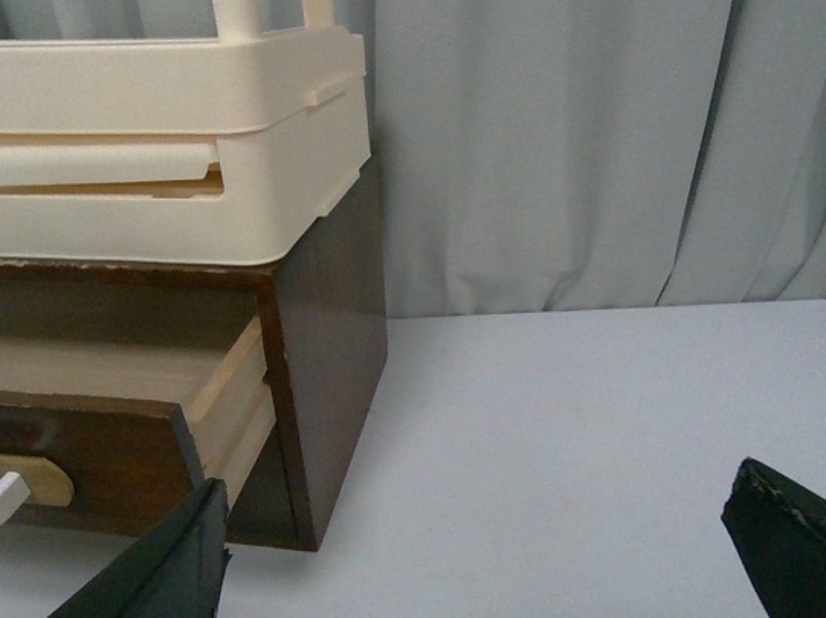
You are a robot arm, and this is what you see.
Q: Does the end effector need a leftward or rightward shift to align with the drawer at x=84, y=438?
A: For the drawer at x=84, y=438, it's left.
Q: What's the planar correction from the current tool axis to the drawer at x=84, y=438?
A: You'd move 13.9 centimeters to the left and 8.7 centimeters down.
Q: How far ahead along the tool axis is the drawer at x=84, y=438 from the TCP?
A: The drawer at x=84, y=438 is 11.8 centimeters ahead.
